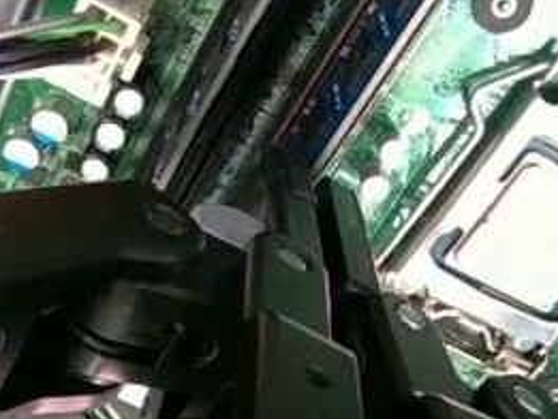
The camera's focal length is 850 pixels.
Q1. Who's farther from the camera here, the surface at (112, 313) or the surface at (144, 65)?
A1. the surface at (144, 65)

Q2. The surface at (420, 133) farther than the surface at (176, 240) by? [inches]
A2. 2.8 inches

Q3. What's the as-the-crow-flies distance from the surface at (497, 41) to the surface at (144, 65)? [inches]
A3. 2.8 inches

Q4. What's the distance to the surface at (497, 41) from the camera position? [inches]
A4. 6.9 inches

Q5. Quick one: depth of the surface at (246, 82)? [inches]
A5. 6.9 inches

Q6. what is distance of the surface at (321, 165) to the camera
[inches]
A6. 7.4 inches

